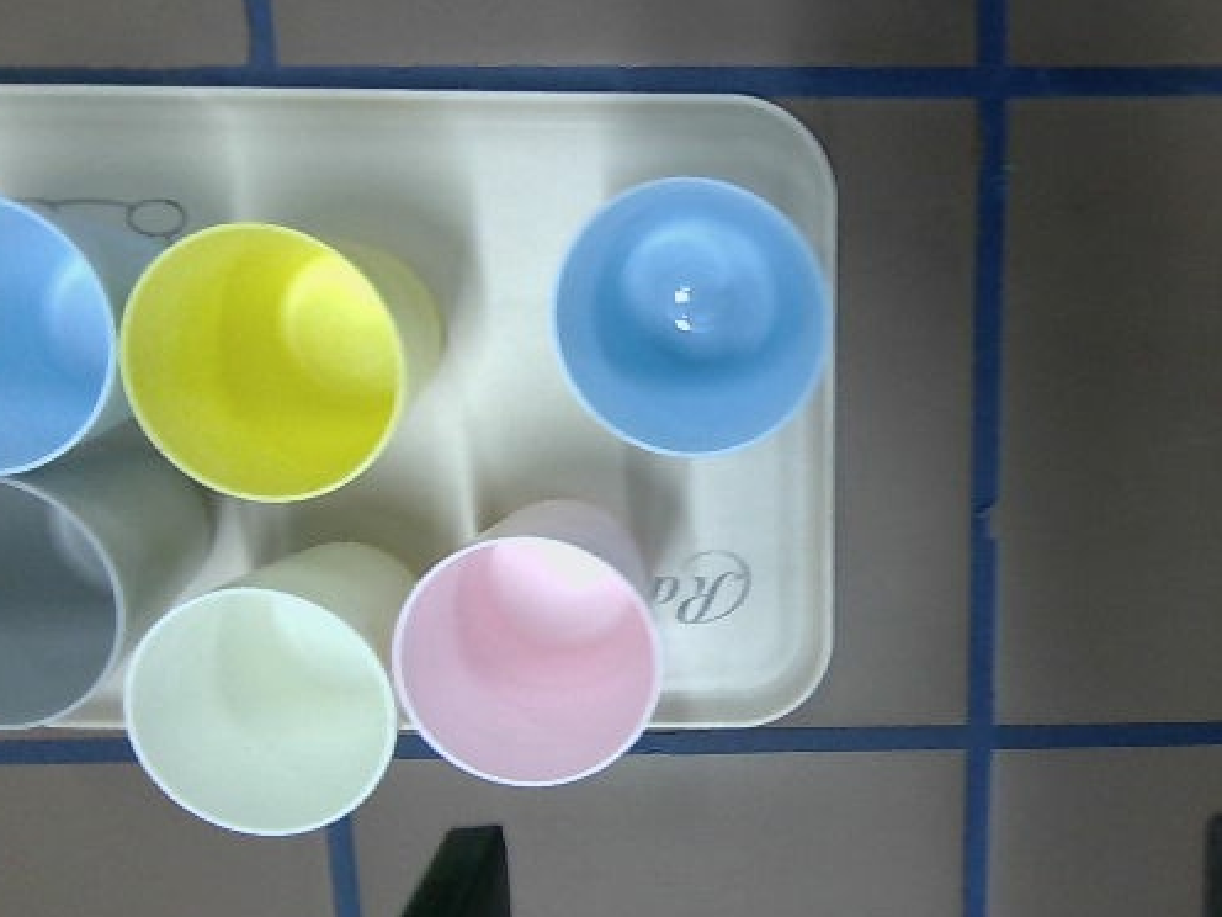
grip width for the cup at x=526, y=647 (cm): 7.8
